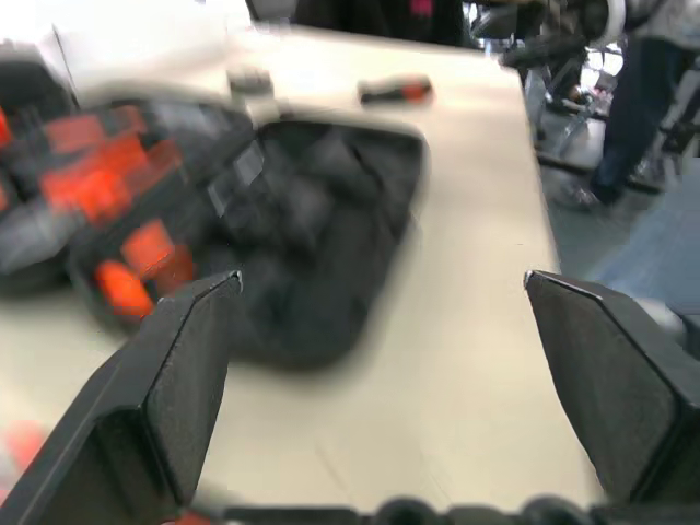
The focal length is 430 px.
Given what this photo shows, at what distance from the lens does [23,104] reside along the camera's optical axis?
14.91 inches

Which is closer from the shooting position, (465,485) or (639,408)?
(639,408)

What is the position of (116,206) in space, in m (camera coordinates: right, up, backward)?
(-0.125, 0.032, -0.231)

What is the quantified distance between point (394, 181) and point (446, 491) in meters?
0.188

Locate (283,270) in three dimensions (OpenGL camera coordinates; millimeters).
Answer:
(-33, -3, -219)

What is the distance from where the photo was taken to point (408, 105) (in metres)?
0.487

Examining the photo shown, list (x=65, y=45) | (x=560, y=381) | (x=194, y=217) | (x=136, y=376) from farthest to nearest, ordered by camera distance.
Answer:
(x=65, y=45) > (x=194, y=217) > (x=560, y=381) > (x=136, y=376)

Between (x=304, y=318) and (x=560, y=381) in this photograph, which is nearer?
(x=560, y=381)

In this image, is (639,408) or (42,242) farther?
(42,242)

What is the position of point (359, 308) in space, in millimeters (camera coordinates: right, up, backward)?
(4, -19, -189)

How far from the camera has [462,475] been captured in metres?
0.155

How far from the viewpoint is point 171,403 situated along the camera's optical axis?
6.5 centimetres

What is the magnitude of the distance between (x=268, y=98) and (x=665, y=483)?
48.8 centimetres

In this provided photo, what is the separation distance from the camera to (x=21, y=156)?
269 millimetres

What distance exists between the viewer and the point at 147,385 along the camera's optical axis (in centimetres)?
6.0

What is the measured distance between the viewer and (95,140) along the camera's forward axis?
0.294 meters

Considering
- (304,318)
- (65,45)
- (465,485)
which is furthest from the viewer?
(65,45)

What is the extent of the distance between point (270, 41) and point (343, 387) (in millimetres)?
699

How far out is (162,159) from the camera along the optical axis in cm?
28.0

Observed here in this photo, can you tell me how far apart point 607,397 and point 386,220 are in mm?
173

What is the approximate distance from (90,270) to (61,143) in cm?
14.8

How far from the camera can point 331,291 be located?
21.3 cm

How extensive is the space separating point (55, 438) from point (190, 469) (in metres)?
0.023
